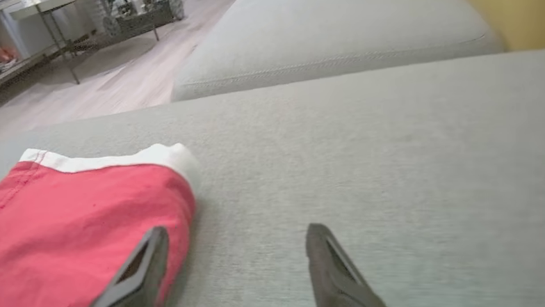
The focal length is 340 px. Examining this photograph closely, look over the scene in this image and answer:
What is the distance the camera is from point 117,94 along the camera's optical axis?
1.788 metres

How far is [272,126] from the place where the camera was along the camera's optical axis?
327 mm

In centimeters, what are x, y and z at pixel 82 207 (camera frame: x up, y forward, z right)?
(-3.2, 19.4, -11.5)

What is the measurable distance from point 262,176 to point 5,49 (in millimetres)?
2874

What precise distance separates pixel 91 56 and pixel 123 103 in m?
1.310

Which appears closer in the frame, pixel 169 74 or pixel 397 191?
pixel 397 191

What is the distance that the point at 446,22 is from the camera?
598mm

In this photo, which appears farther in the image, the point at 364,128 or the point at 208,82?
the point at 208,82

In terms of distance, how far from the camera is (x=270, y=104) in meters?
0.376

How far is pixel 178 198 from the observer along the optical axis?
0.683 ft

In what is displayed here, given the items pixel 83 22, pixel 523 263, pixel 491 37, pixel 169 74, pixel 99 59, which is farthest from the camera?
pixel 83 22

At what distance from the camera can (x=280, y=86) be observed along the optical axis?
0.420 metres

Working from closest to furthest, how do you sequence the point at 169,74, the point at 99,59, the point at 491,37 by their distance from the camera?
the point at 491,37
the point at 169,74
the point at 99,59

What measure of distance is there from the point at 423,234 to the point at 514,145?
0.101m

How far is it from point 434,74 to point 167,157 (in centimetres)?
27.4

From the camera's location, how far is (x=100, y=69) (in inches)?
89.82

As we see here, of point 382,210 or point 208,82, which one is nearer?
point 382,210

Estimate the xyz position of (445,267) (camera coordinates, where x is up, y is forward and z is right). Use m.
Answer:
(-0.057, 0.174, 0.086)

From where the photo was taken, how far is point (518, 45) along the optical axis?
0.569m

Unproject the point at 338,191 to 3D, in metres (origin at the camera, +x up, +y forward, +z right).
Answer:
(-0.026, 0.232, 0.043)

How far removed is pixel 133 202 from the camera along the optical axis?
0.633 feet

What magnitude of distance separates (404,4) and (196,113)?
0.466 metres

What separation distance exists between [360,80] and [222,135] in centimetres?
15.9
